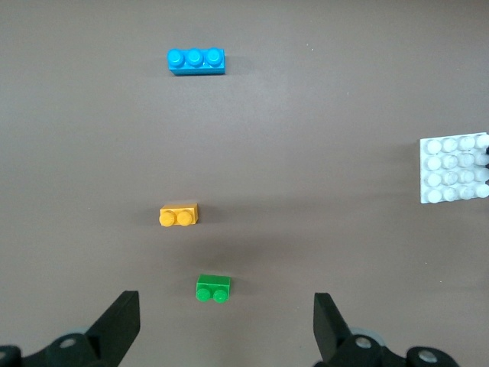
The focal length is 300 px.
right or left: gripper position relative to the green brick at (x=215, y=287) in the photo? right
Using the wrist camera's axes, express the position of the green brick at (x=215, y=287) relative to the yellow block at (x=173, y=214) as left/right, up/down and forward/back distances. right by 71 millimeters; down by 141 millimeters; forward by 29 millimeters
